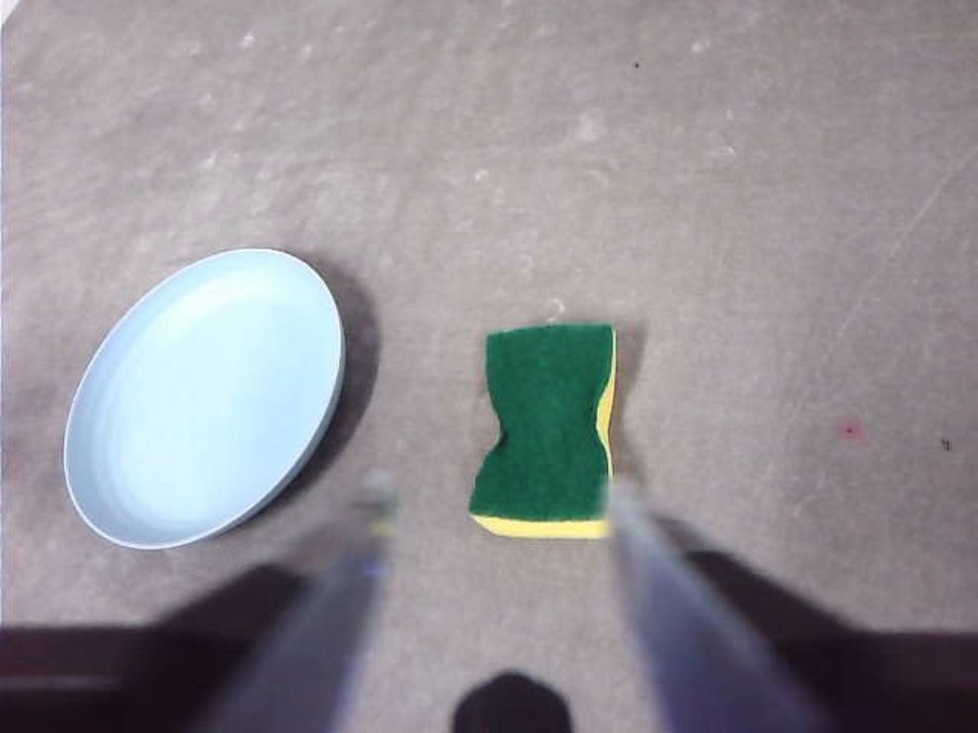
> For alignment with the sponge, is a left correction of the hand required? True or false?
False.
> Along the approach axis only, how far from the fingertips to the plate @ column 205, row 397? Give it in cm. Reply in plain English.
Only counting the approach direction, the plate is forward of the fingertip plane by 31.1 centimetres.
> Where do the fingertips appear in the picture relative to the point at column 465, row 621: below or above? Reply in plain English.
The fingertips appear above the point at column 465, row 621 in the picture.
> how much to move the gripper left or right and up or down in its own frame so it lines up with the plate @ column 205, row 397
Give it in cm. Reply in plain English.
To line the gripper up with the plate @ column 205, row 397 in its own frame, it should move 19.4 centimetres to the left and 11.2 centimetres down.
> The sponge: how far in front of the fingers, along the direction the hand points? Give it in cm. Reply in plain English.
The gripper's remaining advance to be level with the sponge is 17.1 centimetres.
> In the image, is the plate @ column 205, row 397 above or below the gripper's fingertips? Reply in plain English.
The plate @ column 205, row 397 appears above the gripper's fingertips in the image.
